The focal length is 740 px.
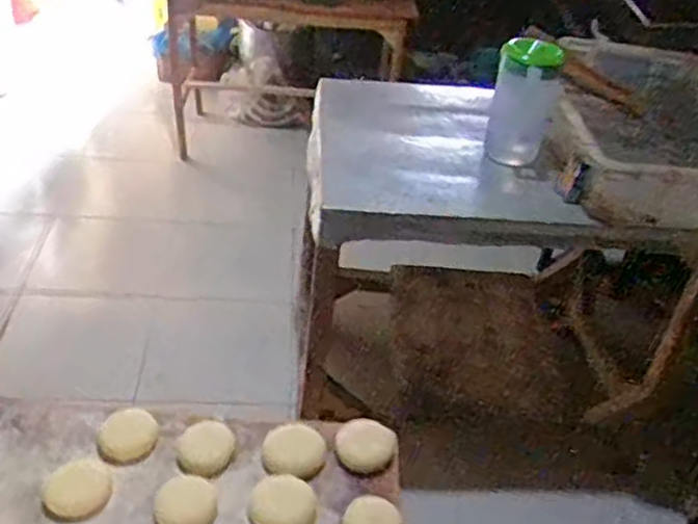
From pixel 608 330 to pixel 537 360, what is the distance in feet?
0.703

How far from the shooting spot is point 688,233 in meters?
1.561

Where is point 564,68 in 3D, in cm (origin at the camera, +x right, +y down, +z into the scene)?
(46.3, -41.6, 159.5)

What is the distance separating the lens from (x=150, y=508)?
57.2cm

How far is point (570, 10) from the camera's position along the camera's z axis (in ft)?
5.987

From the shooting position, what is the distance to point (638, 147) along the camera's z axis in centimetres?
178.2

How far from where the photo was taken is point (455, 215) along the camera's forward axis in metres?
1.446

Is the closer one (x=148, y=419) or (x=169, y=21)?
(x=148, y=419)

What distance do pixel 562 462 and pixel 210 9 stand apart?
77.18 inches

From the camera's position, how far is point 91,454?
602 mm

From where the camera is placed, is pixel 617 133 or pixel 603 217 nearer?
pixel 603 217

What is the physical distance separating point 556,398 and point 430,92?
2.801 feet

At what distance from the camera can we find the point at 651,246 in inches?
62.04

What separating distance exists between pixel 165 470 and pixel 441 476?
56.17 inches

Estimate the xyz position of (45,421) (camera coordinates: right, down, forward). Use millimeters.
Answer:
(-258, 135, 630)

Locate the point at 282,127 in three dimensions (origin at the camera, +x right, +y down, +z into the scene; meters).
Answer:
(-0.255, -0.513, 2.828)

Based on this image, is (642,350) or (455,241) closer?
(455,241)

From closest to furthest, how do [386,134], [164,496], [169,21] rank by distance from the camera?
[164,496] < [386,134] < [169,21]

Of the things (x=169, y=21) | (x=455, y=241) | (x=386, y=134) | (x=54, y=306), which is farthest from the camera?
(x=169, y=21)

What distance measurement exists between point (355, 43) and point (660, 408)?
168.4 centimetres

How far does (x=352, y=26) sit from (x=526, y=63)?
120.5 centimetres

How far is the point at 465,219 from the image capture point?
145.9 cm

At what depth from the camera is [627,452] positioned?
185.9cm
